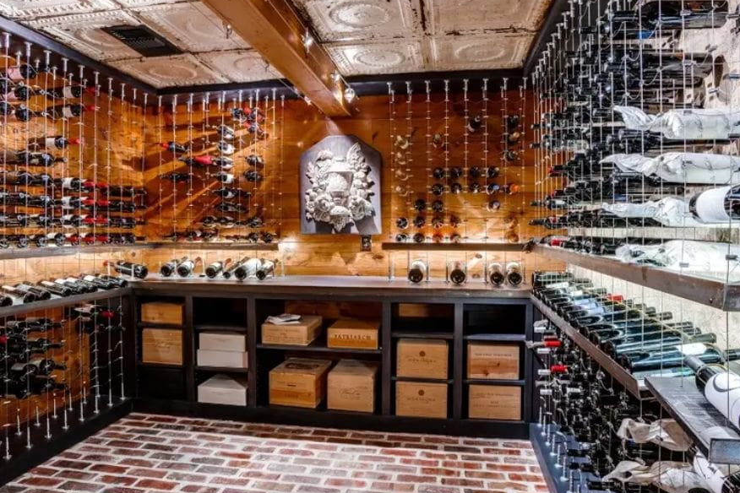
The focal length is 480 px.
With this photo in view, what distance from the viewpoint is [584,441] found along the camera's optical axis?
2688 mm

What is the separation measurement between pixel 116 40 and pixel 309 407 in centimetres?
330

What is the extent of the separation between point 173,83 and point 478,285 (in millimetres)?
3580

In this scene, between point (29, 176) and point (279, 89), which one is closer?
point (29, 176)

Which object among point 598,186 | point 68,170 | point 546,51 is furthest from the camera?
point 68,170

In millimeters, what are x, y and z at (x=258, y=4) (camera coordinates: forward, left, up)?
(2482, 580, 1268)

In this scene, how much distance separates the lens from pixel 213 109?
5.16 meters

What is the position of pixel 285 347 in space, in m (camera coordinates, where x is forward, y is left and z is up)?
(4.18, 0.72, -0.87)

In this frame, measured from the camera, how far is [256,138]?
5019 mm

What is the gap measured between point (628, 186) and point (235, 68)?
3.54 m

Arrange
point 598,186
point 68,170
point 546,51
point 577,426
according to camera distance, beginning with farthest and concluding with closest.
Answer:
point 68,170
point 546,51
point 577,426
point 598,186

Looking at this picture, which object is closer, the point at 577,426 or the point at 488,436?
the point at 577,426

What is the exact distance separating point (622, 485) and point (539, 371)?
4.64ft

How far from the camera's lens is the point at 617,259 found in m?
1.94

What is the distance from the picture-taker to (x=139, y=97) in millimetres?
5100

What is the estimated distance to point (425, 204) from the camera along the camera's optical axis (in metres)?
4.64

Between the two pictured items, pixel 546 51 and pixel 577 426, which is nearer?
pixel 577 426

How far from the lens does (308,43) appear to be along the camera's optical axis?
330cm

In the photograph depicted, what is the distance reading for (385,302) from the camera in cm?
399

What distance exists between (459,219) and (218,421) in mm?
2837

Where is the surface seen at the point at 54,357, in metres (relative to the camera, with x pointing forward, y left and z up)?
(4.08, 2.65, -0.93)

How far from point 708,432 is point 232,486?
9.18 feet

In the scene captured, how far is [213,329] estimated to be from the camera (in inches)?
171
